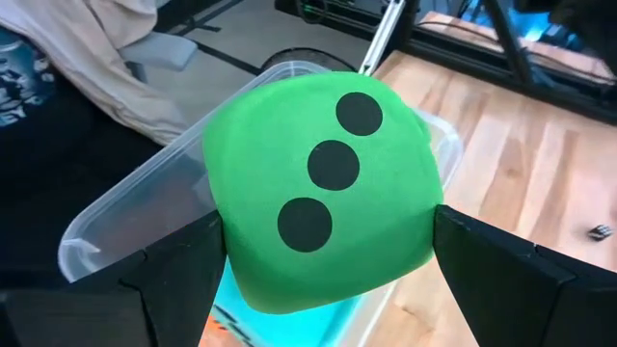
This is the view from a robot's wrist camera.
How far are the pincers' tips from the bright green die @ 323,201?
Looks like 13 mm.

